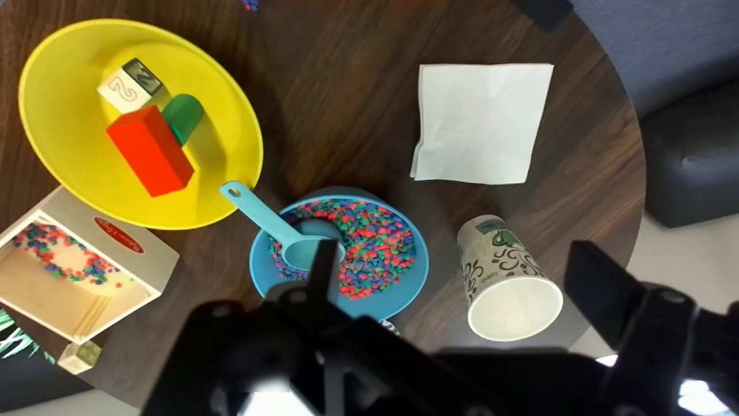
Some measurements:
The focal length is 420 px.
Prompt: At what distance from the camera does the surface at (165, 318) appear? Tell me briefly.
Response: The z-distance from the camera to the surface at (165, 318) is 54.2 cm.

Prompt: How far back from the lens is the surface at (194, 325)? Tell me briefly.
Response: From where the picture was taken, the surface at (194, 325) is about 10.2 cm away.

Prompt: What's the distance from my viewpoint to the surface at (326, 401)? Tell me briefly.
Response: The depth of the surface at (326, 401) is 10.0 cm.

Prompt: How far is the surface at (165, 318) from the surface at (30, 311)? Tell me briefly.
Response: From the surface at (165, 318) to the surface at (30, 311) it is 14.0 cm.

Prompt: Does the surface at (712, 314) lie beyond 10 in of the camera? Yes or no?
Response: no

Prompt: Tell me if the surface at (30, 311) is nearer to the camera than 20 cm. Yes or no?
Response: no

